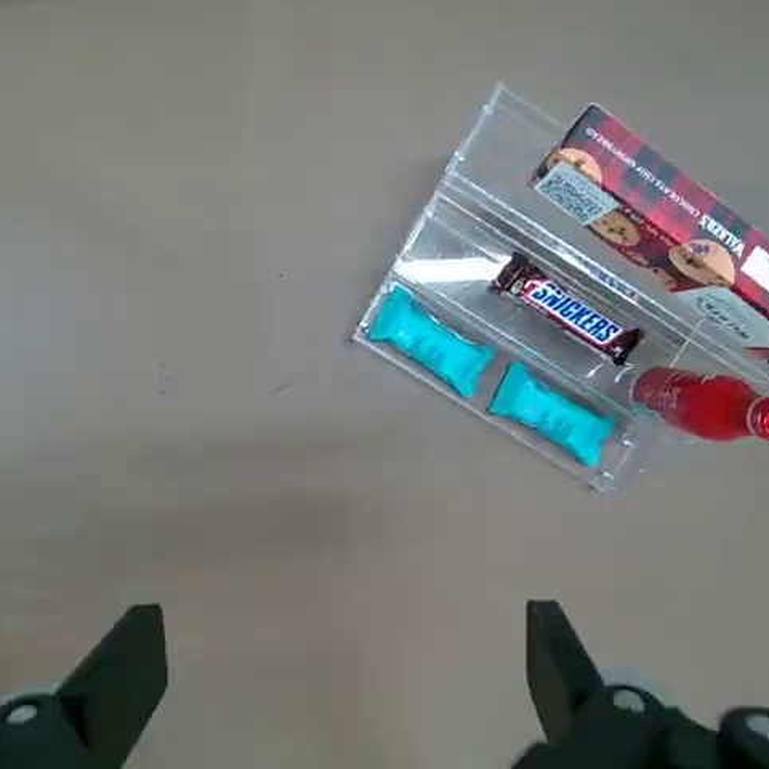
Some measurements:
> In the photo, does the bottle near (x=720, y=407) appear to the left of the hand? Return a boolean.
False
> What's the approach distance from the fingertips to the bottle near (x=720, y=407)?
290 millimeters.
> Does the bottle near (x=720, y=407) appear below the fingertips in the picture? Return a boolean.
False.
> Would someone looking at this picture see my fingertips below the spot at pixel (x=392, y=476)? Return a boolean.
True.
